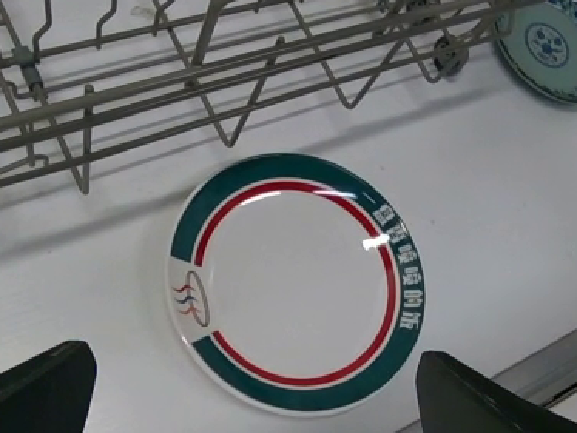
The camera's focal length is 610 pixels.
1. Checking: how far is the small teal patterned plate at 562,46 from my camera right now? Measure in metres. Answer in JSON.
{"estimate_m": 0.619}
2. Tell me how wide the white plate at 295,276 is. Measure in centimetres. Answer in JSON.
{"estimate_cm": 19.8}
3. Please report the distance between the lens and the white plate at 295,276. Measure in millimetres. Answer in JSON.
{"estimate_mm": 455}
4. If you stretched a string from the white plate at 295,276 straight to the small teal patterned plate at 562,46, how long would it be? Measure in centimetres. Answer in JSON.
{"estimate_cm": 40.5}
